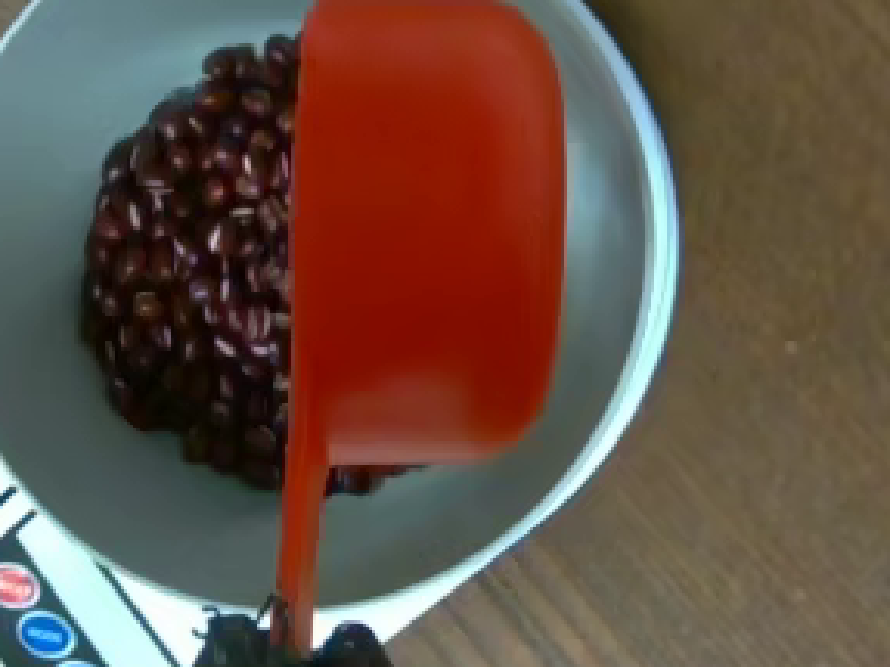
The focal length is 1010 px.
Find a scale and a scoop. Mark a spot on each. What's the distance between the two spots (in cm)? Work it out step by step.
Scale: pixel (48, 646), depth ≈ 23.9 cm
Scoop: pixel (432, 144), depth ≈ 8.9 cm
Offset in the image plane ≈ 12.1 cm
Depth offset = 23.9 − 8.9 = 15.0 cm
Total distance = √(offset in the image plane² + depth offset²) = √(12.1² + 15.0²) = 19.3 cm
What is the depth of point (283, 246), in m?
0.195
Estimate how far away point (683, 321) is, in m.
0.234
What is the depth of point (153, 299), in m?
0.200
